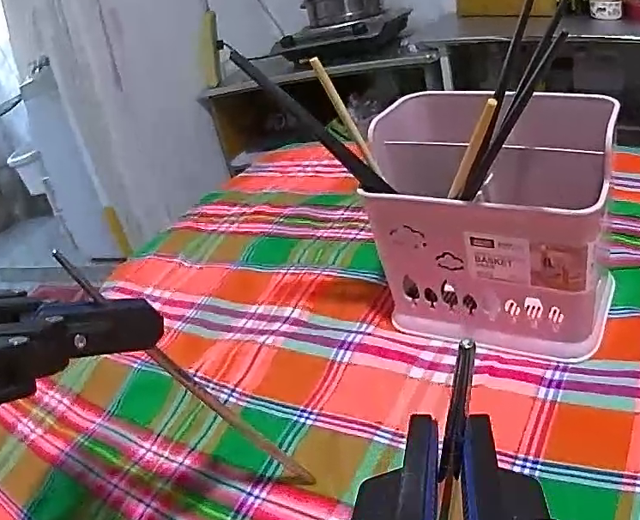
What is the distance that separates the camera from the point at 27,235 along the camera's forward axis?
120.39 inches

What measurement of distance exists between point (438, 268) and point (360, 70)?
1115 mm

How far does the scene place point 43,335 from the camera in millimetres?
165

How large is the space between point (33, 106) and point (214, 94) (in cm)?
94.1

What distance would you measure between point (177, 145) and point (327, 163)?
98.1 centimetres

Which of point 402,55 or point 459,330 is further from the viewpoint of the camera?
point 402,55

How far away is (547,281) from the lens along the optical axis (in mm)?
277

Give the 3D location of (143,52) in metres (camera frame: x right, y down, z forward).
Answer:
(-0.520, -0.576, 1.356)

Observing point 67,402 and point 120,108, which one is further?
point 120,108

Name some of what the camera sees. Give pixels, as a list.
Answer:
- single chopstick (227, 412)

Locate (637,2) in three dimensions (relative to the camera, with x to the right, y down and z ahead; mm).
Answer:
(863, -779, 1194)

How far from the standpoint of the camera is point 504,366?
12.03 inches

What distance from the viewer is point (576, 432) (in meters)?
0.250

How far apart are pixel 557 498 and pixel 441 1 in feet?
5.547

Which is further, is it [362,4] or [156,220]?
[156,220]

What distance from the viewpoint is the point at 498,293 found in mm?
304

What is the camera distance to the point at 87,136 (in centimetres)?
144.2

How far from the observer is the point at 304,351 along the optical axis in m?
0.370
